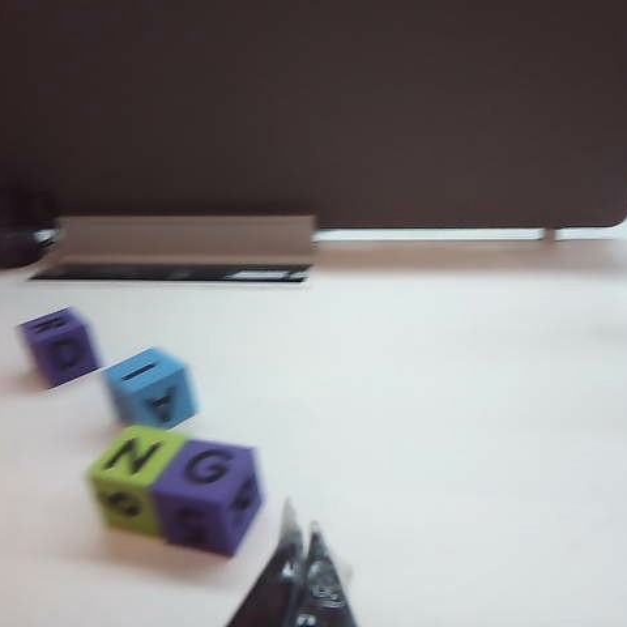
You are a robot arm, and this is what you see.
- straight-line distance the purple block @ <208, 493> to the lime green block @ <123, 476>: 0.061 meters
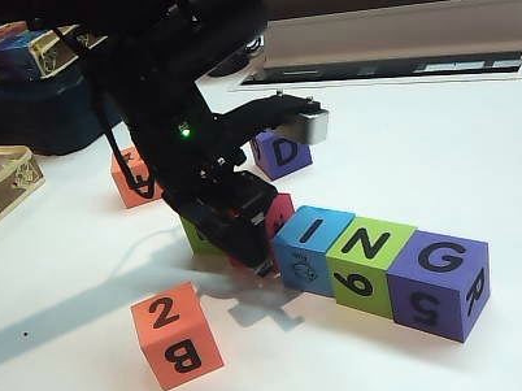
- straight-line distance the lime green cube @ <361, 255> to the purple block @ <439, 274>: 0.056 meters
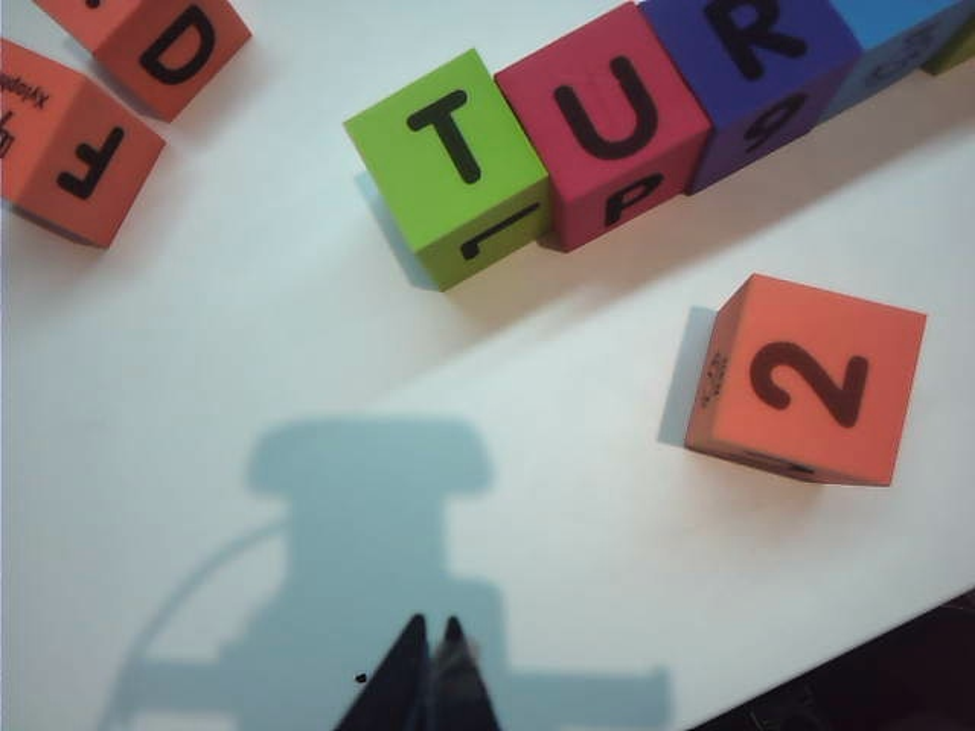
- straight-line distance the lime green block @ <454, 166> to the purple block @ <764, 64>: 0.099 meters
